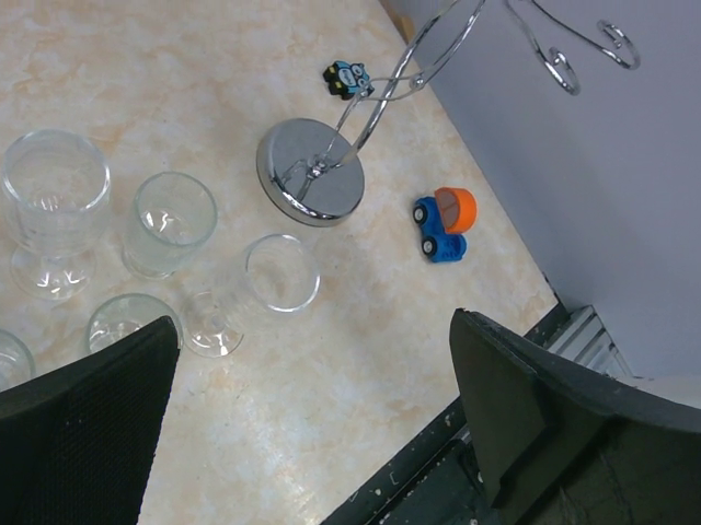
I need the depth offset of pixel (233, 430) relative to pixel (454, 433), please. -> Approximately -5.8 inches
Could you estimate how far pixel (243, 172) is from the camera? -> Approximately 21.9 inches
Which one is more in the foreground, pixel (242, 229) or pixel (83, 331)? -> Pixel (83, 331)
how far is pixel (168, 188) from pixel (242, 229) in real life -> Approximately 6.0 inches
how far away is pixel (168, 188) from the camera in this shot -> Approximately 15.0 inches
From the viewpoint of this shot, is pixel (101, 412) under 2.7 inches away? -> No
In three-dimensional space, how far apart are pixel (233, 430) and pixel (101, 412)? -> Approximately 15.4 inches
